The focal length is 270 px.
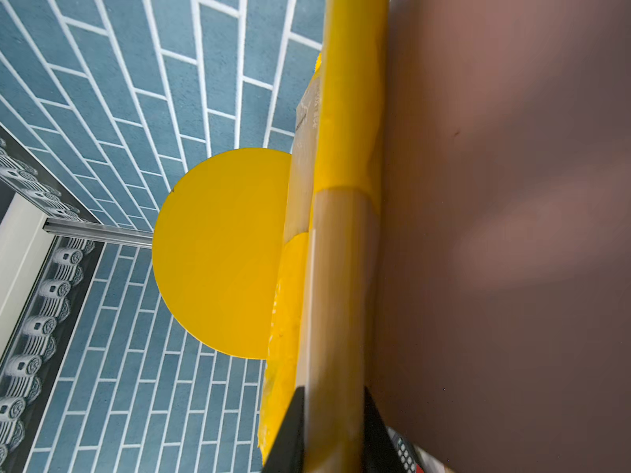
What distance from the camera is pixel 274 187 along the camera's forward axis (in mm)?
279

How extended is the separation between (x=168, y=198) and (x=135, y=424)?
637mm

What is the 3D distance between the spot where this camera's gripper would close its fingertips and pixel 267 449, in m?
0.123

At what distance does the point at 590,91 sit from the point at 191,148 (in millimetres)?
457

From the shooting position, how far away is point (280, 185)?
11.09 inches

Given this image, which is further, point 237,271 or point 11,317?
point 11,317

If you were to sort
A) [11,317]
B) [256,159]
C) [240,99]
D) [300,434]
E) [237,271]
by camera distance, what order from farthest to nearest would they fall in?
[11,317] > [240,99] > [256,159] > [237,271] > [300,434]

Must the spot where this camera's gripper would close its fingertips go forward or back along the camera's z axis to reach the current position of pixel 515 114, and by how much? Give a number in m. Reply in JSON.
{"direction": "back", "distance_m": 0.023}

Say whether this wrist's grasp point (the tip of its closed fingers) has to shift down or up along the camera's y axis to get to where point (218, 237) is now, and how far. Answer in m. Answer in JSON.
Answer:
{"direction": "up", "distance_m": 0.053}

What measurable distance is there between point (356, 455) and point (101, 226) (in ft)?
2.848

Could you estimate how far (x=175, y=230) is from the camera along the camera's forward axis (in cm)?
24.6

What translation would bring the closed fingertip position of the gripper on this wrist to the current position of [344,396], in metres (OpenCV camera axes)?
(0.004, -0.016, -0.026)

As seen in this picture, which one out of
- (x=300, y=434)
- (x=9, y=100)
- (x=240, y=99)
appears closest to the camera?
(x=300, y=434)

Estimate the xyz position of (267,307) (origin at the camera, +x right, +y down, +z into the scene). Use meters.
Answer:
(-0.043, 0.062, 0.248)

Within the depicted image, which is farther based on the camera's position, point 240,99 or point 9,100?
point 9,100

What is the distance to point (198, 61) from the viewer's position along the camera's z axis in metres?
0.300

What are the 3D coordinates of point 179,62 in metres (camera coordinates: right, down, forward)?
(-0.145, -0.176, 0.302)

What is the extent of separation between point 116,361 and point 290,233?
673mm

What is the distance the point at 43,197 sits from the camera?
59.9cm

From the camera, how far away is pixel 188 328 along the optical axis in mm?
233

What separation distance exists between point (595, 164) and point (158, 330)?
2.714 ft

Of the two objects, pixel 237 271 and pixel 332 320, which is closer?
pixel 332 320

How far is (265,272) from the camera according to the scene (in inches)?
10.02

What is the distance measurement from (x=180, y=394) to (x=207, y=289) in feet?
1.908

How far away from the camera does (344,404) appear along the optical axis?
2.58 inches

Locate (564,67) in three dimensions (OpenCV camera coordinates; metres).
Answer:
(0.059, -0.038, 0.062)

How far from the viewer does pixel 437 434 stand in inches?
2.92
